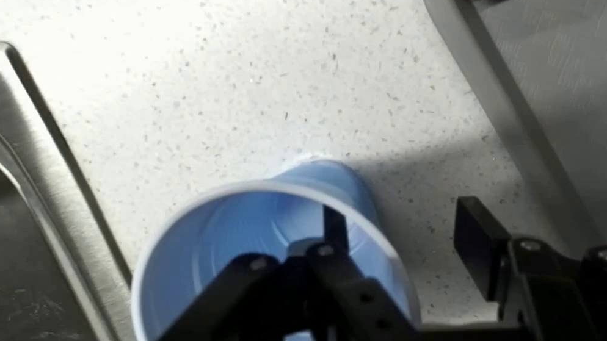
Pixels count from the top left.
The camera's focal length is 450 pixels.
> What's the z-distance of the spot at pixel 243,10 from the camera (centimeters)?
22.5cm
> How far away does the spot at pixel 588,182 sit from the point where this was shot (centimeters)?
21.4cm
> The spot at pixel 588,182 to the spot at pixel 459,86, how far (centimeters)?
7.9cm
